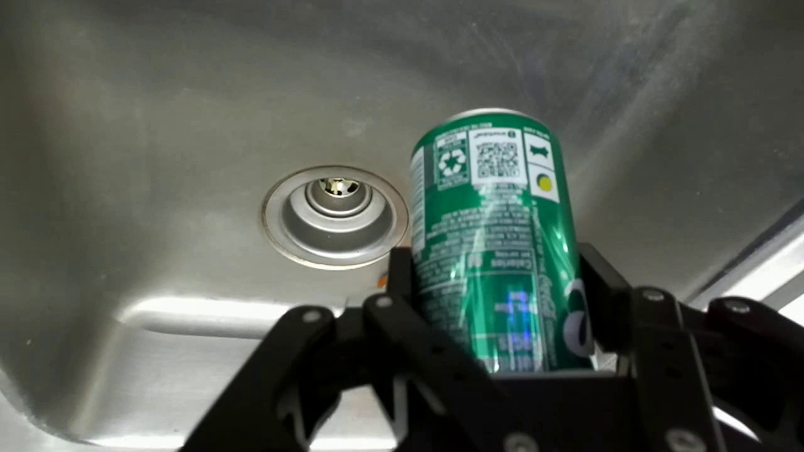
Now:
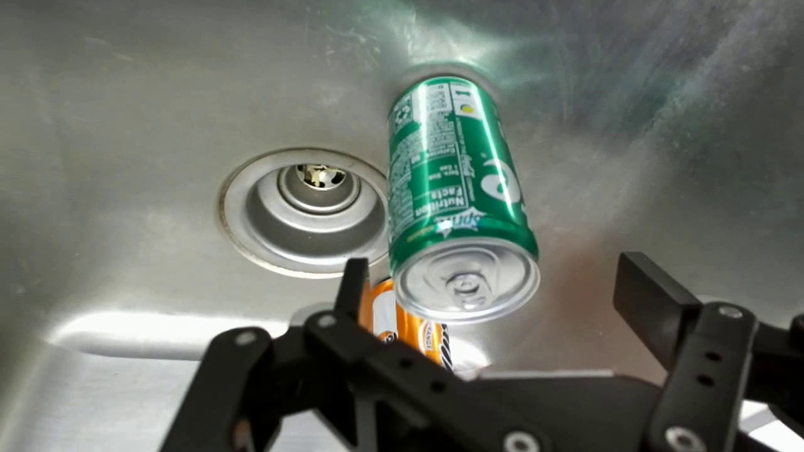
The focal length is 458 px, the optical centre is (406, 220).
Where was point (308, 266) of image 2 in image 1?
[328, 260]
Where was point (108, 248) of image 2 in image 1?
[171, 244]
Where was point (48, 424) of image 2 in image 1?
[120, 385]
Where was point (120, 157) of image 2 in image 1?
[191, 172]
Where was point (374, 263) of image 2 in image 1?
[382, 257]
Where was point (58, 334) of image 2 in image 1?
[125, 314]
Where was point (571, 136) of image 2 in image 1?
hidden
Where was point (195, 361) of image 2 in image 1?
[235, 338]
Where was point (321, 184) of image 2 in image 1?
[339, 193]
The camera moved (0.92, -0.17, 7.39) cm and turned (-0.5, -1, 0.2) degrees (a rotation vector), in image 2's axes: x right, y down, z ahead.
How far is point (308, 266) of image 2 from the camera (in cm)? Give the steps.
Same point in image 1: (328, 260)
Lens distortion: small
Without the rotation = (328, 260) rotated by (0.5, 1, -0.2) degrees = (336, 256)
Shift in x = 336 − 308 = 28 px
Pixels from centre = 336 − 406 = -70 px
Depth = (focal length × move right − pixels from centre × move ahead) / shift = (458 × 0.92 − (-70) × 7.39) / 28 = (421.36 − (-517.3)) / 28 = 938.66 / 28 = 33.5 cm
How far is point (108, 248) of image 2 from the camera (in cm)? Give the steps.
Same point in image 1: (171, 244)
Lens distortion: small
Without the rotation = (171, 244) rotated by (0.5, 1, -0.2) degrees = (181, 241)
Shift in x = 181 − 108 = 73 px
Pixels from centre = 181 − 406 = -225 px
Depth = (focal length × move right − pixels from centre × move ahead) / shift = (458 × 0.92 − (-225) × 7.39) / 73 = (421.36 − (-1662.75)) / 73 = 2084.11 / 73 = 28.5 cm
